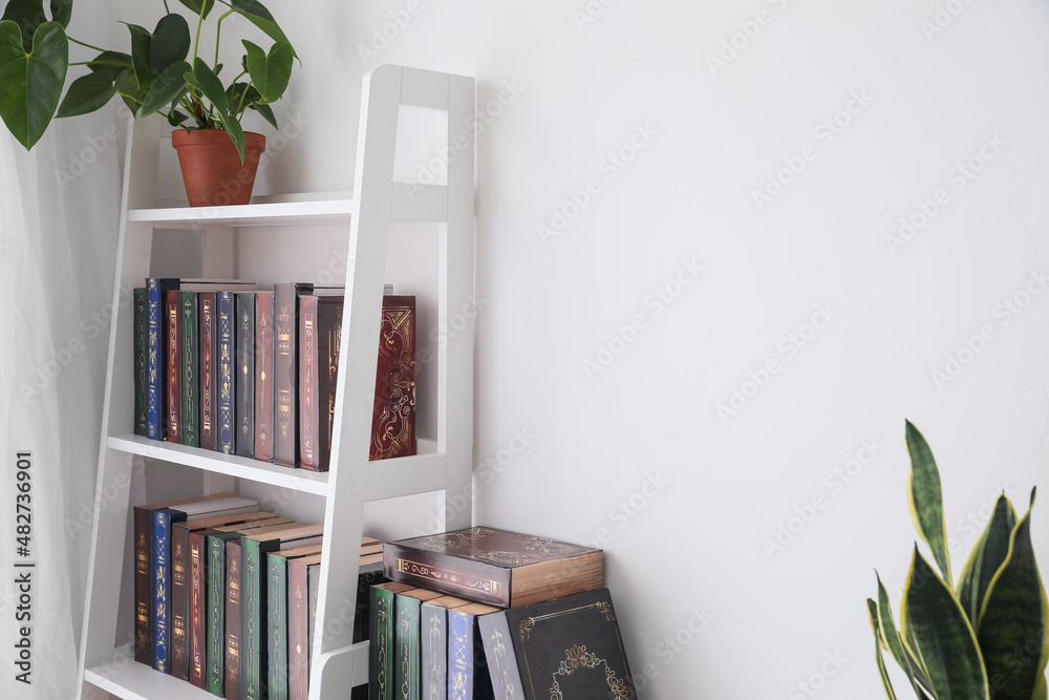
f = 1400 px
Of the dark book with gold scrollwork at (494, 565) and the navy blue book at (244, 374), the lower depth value goes to the dark book with gold scrollwork.
Comparing pixel (606, 441) and the dark green book at (190, 367), the smaller distance from the camera belongs to pixel (606, 441).
The book spine at (327, 375) appears at a camera distance of 1.8 m.
Relative to the camera, the terracotta flower pot at (217, 166) sits at a depth of 2.0 m.
A straight line from the dark green book at (190, 367) to the book spine at (327, 375) would be 0.3 m long.
The dark book with gold scrollwork at (494, 565) and the navy blue book at (244, 374) sit about 0.5 m from each other.
Between pixel (539, 122) and pixel (891, 544), the one closer to the camera is pixel (891, 544).
The z-distance from the camera to pixel (598, 574) is 1.7 m.
